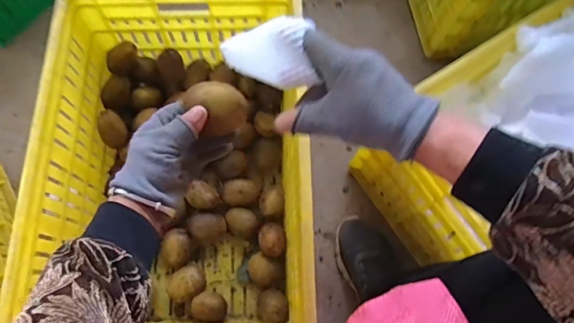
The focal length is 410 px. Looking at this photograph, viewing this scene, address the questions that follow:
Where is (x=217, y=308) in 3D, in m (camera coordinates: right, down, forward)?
(-0.113, 0.232, 0.640)

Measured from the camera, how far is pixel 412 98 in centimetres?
32.0

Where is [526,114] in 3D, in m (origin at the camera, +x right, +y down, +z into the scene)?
(0.313, -0.062, 0.562)

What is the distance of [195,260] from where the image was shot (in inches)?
27.32

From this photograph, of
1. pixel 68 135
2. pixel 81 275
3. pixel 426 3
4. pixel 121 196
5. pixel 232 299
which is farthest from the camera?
pixel 426 3

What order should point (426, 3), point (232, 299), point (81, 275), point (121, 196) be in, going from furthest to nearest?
point (426, 3), point (232, 299), point (121, 196), point (81, 275)

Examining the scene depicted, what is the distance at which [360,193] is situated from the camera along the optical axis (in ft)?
2.487

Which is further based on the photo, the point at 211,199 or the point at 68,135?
the point at 211,199

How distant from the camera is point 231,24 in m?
0.645

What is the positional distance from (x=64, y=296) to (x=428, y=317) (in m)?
0.337

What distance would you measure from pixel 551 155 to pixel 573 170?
0.015m

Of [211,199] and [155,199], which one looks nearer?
[155,199]

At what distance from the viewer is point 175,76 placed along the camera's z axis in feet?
2.343

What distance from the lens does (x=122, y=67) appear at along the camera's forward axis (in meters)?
0.666

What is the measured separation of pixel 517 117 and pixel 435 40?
1.027 feet

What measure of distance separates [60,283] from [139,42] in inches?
19.46

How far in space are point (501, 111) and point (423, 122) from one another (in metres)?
0.362

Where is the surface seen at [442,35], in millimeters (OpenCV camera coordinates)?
(292, -239, 795)

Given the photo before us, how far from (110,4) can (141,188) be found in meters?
0.372

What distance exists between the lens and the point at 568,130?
0.563 meters

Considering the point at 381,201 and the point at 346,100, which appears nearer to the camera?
the point at 346,100

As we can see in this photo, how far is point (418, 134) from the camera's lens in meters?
0.312

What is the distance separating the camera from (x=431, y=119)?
31.4 centimetres
